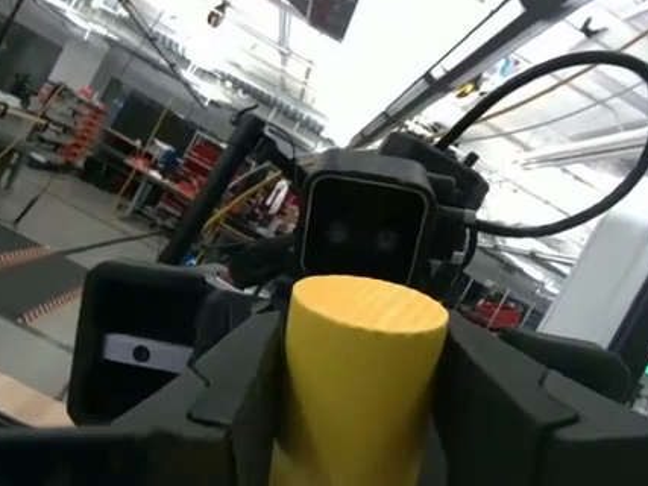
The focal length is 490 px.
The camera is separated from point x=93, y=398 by 16.8cm.
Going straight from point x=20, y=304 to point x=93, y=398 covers 300.0cm.
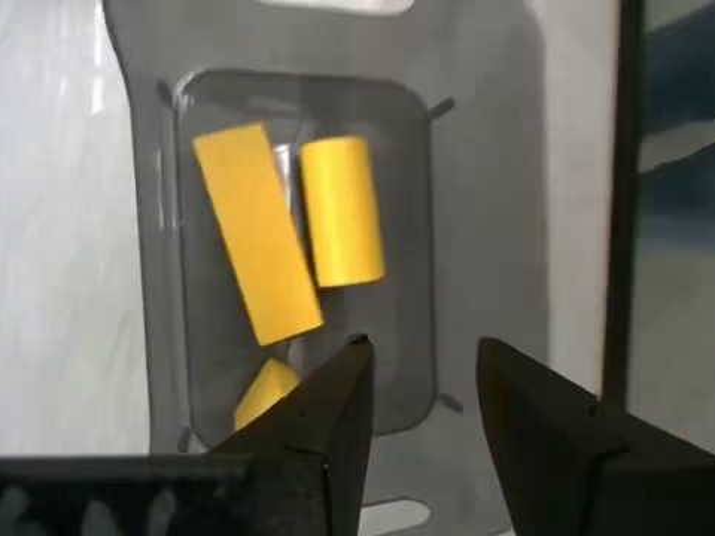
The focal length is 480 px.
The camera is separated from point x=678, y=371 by 131.7cm.
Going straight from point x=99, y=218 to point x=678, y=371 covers 154.5cm.
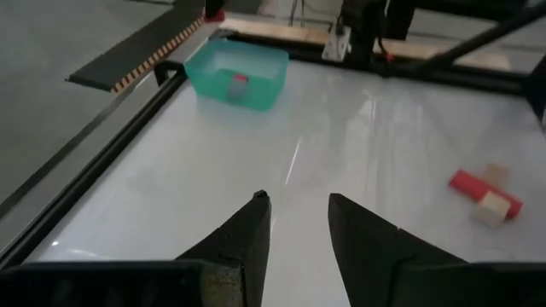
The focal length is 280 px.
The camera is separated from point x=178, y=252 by 35.6cm.
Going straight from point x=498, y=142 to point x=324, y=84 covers 33.5cm.
